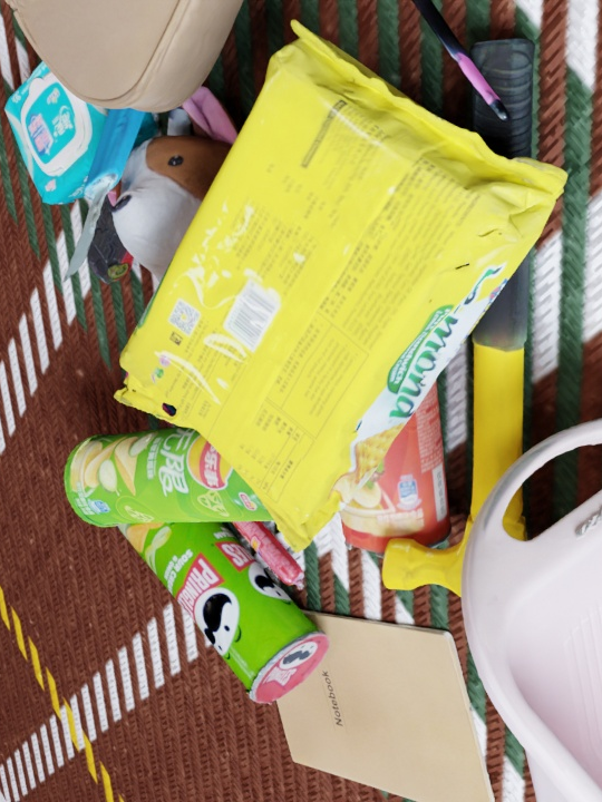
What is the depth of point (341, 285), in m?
0.50
